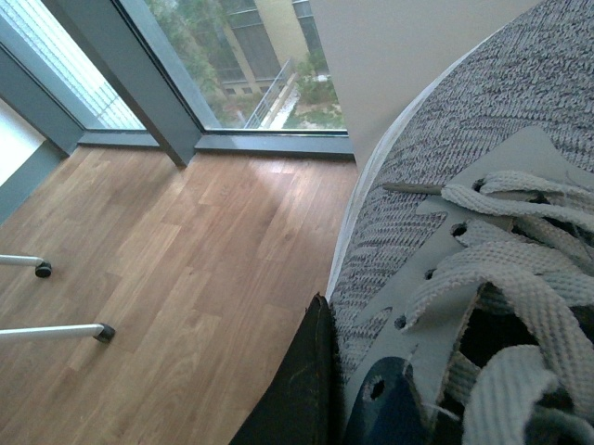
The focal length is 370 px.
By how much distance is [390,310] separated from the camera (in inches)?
3.06

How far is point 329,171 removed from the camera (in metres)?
1.13

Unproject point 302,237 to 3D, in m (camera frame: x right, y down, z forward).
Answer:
(0.013, 0.028, 1.008)

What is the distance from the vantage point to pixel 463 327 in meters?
0.07

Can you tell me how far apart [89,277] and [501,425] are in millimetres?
1361

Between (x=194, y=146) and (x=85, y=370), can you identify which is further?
(x=194, y=146)

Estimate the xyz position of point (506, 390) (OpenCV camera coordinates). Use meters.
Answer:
(0.036, 0.028, 0.062)

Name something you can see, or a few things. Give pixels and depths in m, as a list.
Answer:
- floor [187, 279]: 1.061 m
- grey sneaker [483, 185]: 0.086 m

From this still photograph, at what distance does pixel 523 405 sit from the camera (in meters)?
0.06

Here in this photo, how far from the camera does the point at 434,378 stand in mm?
65

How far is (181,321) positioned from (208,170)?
602 millimetres

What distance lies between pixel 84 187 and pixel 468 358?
181.6 cm

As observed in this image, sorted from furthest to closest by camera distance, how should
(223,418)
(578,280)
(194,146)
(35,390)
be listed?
(194,146)
(35,390)
(223,418)
(578,280)

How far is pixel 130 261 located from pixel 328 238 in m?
0.66

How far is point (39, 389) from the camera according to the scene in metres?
1.00

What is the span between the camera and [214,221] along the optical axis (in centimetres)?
117.2

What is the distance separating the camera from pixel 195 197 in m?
1.29
